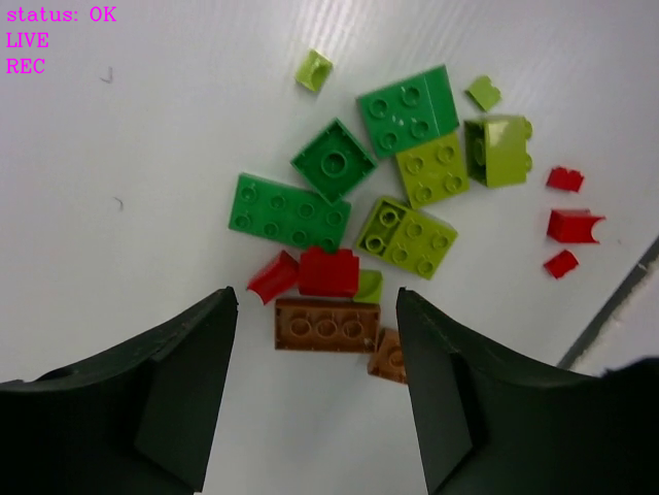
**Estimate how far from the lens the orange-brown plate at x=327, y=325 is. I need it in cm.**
about 24.8 cm

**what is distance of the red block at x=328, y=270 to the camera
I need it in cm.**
about 21.2 cm

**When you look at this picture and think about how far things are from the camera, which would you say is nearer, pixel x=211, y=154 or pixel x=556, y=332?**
pixel x=211, y=154

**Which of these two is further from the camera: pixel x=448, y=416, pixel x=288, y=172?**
pixel x=288, y=172

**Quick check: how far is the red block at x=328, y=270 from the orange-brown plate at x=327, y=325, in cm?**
about 5.0 cm

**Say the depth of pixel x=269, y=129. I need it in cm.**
about 21.5 cm

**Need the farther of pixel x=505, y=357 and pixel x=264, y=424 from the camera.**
pixel x=264, y=424

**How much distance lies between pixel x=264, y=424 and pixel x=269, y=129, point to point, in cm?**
about 20.3 cm

